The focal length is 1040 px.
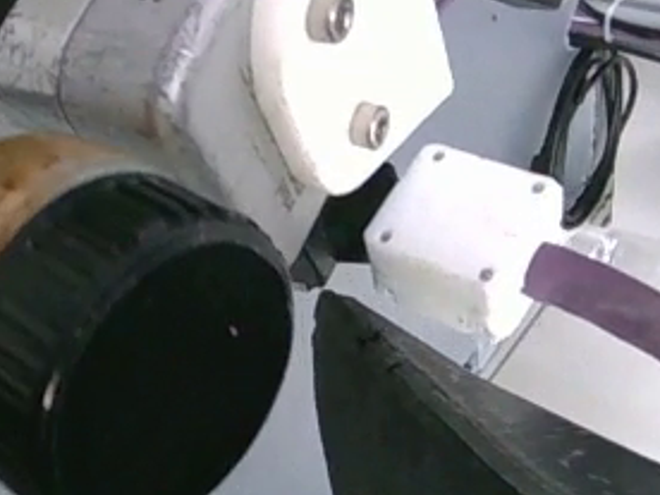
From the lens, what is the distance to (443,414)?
10.3 centimetres

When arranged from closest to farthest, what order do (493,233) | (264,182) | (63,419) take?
1. (63,419)
2. (264,182)
3. (493,233)

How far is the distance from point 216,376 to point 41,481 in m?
0.021

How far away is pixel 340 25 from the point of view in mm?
107

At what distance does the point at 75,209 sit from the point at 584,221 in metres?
0.895

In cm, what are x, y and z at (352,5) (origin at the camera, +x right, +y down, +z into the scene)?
(0.2, -2.5, 10.8)

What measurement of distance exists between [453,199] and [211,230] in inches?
1.78

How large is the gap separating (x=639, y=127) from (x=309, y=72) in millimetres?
1050

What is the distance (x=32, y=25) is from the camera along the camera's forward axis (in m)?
0.102

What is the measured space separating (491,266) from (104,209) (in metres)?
0.053

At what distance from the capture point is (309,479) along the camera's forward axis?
715mm

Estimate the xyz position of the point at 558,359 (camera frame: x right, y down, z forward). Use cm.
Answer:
(19.7, 9.9, 100.5)

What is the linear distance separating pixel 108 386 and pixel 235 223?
20 millimetres

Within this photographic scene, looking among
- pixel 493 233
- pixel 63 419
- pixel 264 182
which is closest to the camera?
pixel 63 419

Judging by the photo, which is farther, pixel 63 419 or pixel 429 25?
pixel 429 25

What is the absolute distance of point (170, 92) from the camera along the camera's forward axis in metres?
0.096

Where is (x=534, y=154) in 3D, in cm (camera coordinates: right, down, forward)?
(15.1, -7.3, 84.4)

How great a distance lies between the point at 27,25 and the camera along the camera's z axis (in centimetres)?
10.2

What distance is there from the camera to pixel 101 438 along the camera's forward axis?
9.5cm

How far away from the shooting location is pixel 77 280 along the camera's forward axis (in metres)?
0.091

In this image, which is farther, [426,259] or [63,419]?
[426,259]

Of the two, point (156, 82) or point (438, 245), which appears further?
point (438, 245)

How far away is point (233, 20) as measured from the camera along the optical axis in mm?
100
